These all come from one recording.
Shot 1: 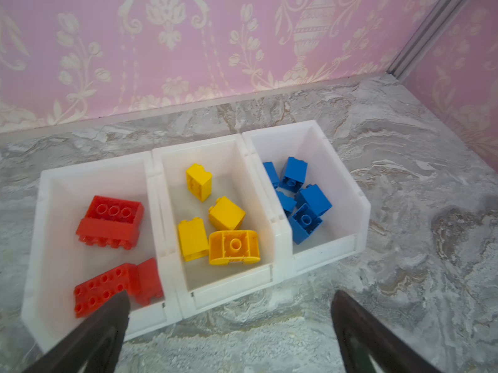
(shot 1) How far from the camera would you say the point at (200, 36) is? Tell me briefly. 34.5cm.
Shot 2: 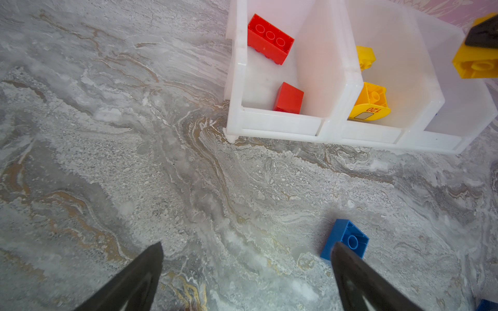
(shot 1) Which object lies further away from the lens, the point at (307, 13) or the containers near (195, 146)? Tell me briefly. The point at (307, 13) is more distant.
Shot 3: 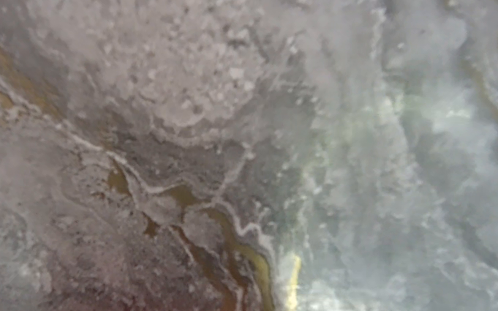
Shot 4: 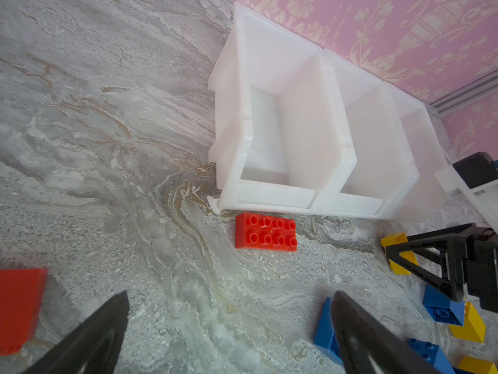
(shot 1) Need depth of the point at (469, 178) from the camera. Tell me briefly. 43.7cm from the camera.
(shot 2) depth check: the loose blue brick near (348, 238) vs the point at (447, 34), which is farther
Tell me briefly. The point at (447, 34) is further.
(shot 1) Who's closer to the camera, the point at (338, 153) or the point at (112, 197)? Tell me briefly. Closer: the point at (112, 197)
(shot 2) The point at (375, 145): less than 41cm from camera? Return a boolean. true
